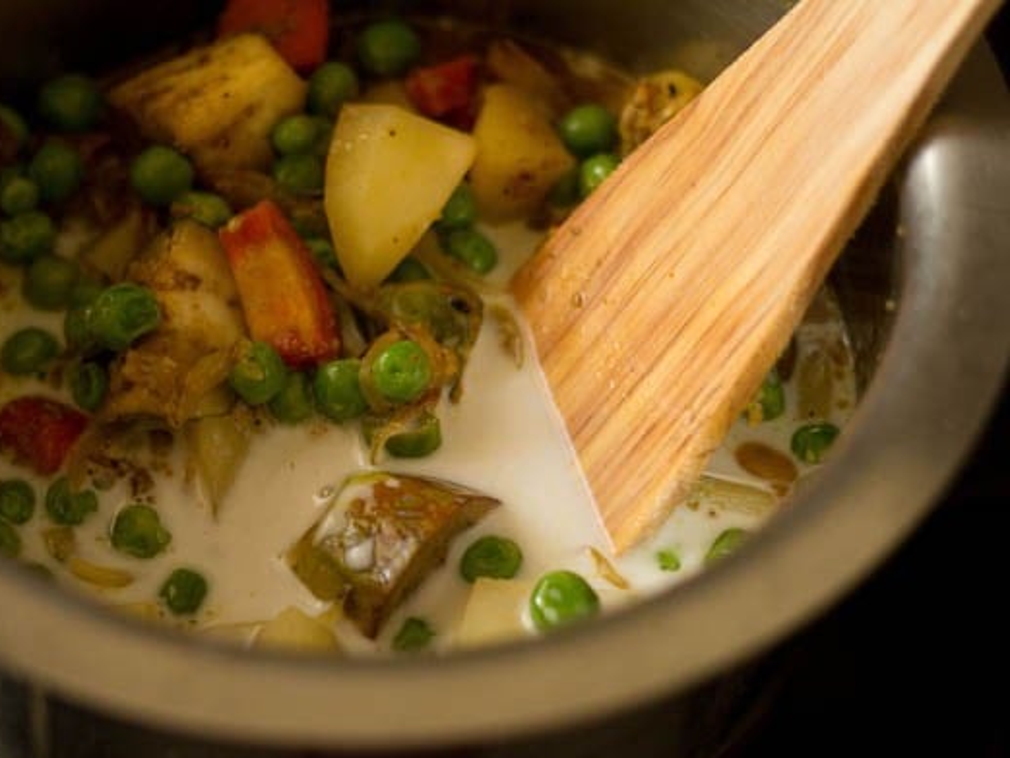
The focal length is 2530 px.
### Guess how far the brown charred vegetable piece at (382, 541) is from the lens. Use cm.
Maybe 35.0 cm.

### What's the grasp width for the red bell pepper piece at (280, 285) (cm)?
It measures about 1.2 cm.

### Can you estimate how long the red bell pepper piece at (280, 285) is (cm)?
Roughly 2.5 cm at its longest.

